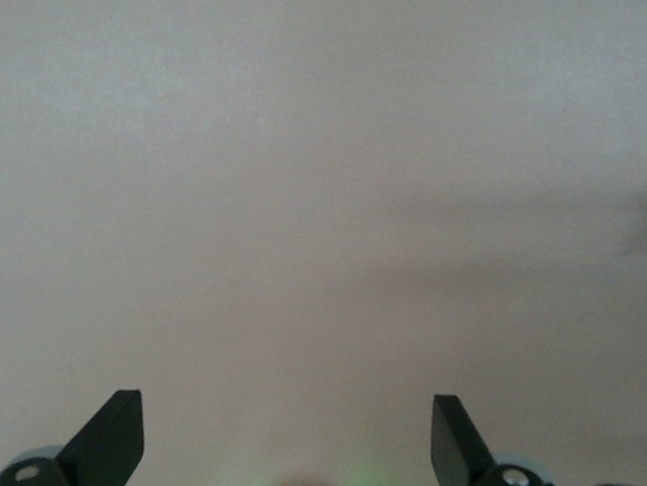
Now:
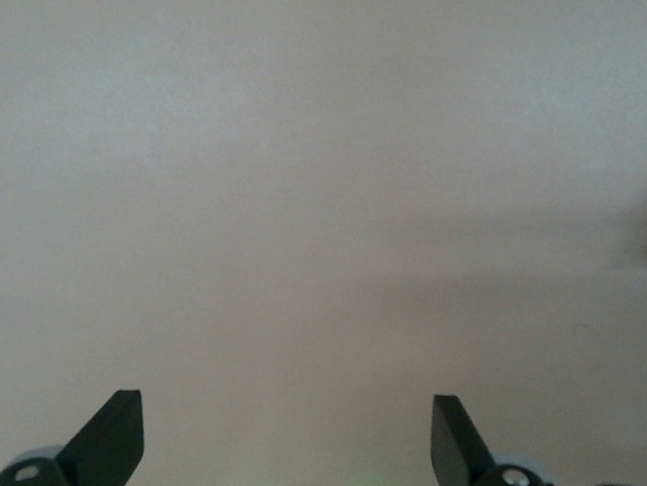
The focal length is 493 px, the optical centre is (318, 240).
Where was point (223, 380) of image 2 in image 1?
[220, 365]
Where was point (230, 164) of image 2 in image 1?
[227, 142]
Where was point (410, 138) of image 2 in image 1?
[416, 116]
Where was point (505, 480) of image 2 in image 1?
on the gripper
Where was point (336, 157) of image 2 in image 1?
[339, 136]
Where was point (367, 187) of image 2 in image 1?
[370, 167]
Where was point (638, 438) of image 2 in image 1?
[643, 427]
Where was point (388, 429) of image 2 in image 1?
[389, 416]
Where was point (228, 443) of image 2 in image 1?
[225, 429]
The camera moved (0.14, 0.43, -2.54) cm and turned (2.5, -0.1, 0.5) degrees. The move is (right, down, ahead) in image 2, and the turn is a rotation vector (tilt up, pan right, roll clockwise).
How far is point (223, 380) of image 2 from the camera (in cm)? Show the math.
Match in image 1: (220, 365)
Lens distortion: small
Corrected for the turn = (220, 365) rotated by (-2.5, 0.1, -0.5) degrees = (221, 389)
Parallax in y = 389 - 380 = 9 px, too small to triangulate
Estimated depth ≈ 67.3 cm
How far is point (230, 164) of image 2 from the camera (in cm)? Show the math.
Match in image 1: (227, 142)
Lens distortion: small
Corrected for the turn = (227, 142) rotated by (-2.5, 0.1, -0.5) degrees = (228, 165)
Parallax in x = 228 - 230 = -2 px, too small to triangulate
Estimated depth ≈ 62.7 cm
